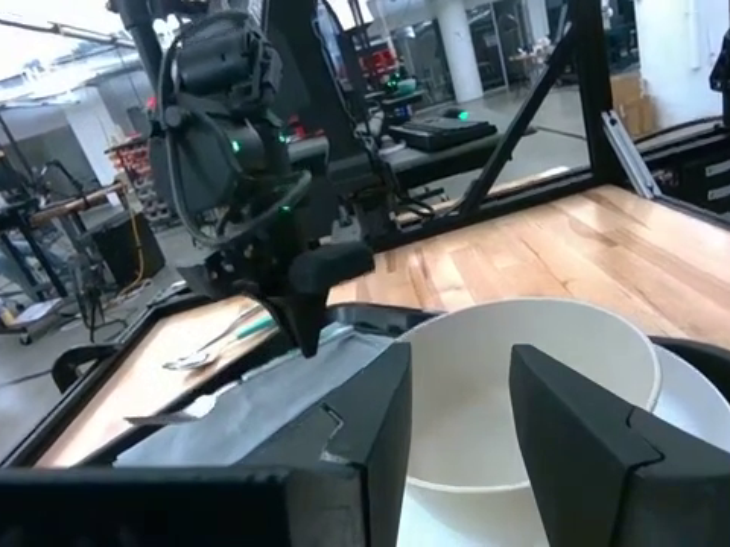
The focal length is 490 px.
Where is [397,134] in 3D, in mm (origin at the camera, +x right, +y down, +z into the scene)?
(80, -327, 1157)

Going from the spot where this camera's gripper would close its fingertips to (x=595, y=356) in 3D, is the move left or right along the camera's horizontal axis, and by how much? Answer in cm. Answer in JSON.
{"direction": "right", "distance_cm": 11.9}

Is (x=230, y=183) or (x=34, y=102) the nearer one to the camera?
(x=230, y=183)

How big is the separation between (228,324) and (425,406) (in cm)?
40.4

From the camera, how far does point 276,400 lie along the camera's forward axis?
17.26 inches

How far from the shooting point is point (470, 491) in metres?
0.197

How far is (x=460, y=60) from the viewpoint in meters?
4.369

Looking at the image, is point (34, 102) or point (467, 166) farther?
point (34, 102)

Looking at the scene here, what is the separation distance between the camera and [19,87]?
420.1cm

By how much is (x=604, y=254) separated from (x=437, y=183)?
0.533 meters

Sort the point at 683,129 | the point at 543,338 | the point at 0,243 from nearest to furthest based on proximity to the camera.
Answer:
the point at 543,338 → the point at 683,129 → the point at 0,243

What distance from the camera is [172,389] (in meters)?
0.545

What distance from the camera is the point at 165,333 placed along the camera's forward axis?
71.7 centimetres

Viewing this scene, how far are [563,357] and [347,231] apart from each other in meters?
0.507

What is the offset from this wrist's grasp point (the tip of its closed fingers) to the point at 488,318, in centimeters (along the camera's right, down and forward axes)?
(6.4, 1.1, 22.2)

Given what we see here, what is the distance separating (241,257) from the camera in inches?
15.43

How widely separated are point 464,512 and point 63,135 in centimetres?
492.8

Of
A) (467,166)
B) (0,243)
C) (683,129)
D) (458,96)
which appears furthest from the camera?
(458,96)

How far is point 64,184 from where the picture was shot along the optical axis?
12.889 feet

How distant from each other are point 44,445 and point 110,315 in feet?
11.297

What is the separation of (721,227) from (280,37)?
558mm

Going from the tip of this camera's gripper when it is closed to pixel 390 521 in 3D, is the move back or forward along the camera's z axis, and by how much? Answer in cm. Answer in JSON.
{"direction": "back", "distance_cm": 3.2}

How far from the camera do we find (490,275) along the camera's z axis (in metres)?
0.555

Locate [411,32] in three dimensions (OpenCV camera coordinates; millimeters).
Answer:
(413, -2103, 4276)

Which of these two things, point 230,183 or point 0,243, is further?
point 0,243

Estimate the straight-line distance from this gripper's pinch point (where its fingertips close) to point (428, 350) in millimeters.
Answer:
230

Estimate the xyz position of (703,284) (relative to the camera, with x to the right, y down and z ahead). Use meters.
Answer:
(0.296, 0.010, 0.399)
